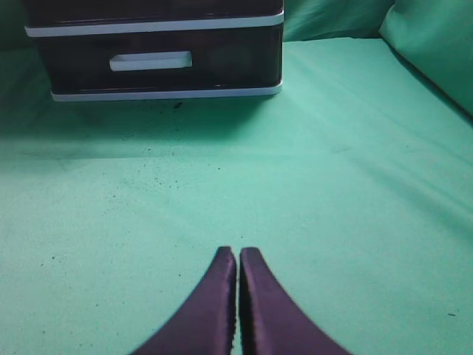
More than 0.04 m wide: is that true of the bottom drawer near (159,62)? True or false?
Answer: true
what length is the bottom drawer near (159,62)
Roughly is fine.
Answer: 32 cm
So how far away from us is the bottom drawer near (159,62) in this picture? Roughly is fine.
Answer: 45 cm
